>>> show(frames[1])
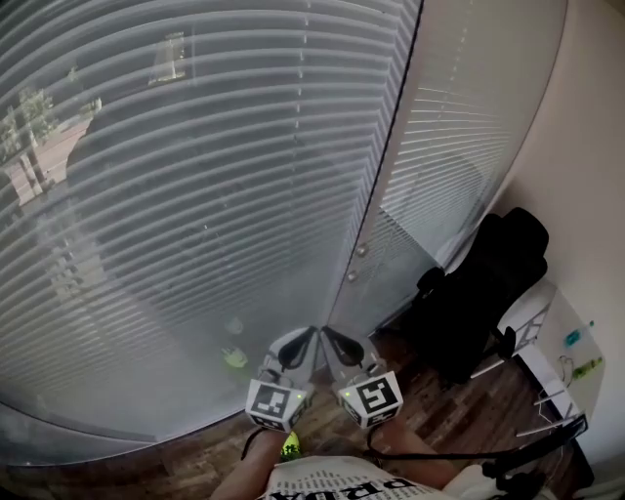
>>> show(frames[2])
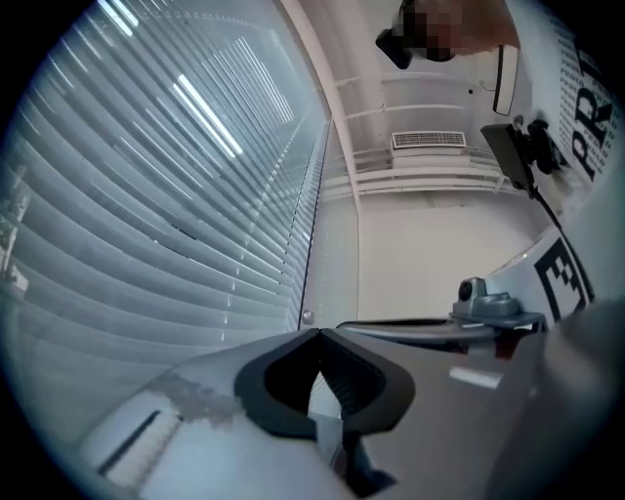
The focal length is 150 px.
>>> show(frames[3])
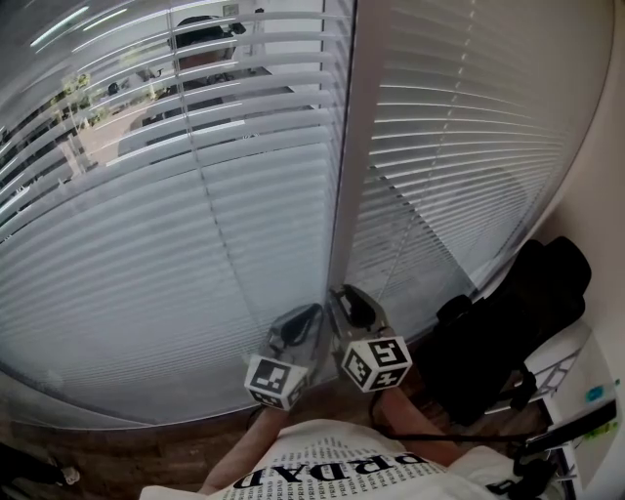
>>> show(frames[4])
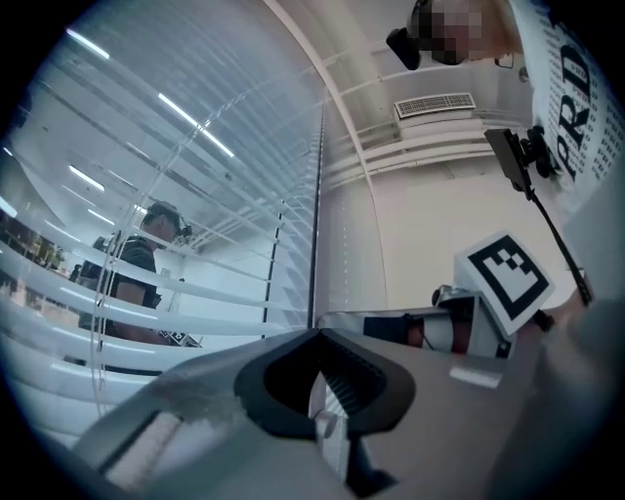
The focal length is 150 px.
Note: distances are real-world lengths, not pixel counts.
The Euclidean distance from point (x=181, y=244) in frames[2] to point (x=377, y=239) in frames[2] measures 181.0 cm.
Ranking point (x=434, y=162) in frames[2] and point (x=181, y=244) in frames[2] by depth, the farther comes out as point (x=434, y=162) in frames[2].
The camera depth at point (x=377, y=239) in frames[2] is 169.0 cm.
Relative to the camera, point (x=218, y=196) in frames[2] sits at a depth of 17.4 cm.
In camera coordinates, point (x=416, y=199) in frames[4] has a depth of 138.1 cm.
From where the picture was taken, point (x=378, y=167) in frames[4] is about 132.4 cm away.
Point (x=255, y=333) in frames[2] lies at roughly 21.3 cm from the camera.
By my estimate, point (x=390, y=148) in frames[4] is 115.0 cm from the camera.
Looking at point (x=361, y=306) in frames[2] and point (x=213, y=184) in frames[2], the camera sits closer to point (x=213, y=184) in frames[2].
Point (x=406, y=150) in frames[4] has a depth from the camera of 119.7 cm.
